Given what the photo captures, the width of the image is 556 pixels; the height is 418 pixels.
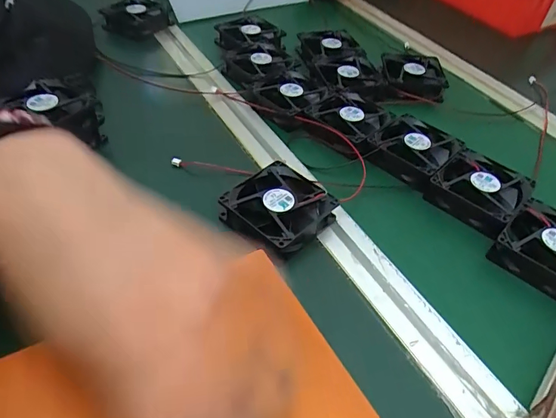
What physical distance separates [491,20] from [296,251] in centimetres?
63.3

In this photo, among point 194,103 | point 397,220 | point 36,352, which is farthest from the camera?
point 194,103

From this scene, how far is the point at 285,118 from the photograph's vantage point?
1.628 feet

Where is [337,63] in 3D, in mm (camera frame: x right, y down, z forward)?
(82, -200, 586)

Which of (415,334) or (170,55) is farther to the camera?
(170,55)

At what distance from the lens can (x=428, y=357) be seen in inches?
12.43

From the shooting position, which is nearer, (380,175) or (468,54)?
(380,175)

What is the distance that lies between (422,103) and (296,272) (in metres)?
0.312

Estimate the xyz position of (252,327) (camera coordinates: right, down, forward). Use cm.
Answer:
(-1.2, 5.3, 19.2)

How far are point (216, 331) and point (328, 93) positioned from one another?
1.285 feet

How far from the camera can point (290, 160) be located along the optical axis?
1.544 feet

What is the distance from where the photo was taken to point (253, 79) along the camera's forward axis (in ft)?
1.763

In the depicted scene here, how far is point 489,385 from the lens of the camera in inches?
11.86

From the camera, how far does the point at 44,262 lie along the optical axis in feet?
0.566

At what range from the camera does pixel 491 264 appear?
0.395m

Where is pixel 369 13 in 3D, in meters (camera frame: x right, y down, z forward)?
(0.157, -0.334, 0.727)

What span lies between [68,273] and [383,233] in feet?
1.022

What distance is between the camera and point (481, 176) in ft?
1.384

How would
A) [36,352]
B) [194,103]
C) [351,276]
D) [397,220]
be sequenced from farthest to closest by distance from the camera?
[194,103], [397,220], [351,276], [36,352]

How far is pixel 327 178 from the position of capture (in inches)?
17.96

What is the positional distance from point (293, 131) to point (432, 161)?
0.520ft

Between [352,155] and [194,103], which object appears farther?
[194,103]

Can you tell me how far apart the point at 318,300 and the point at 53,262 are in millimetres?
223
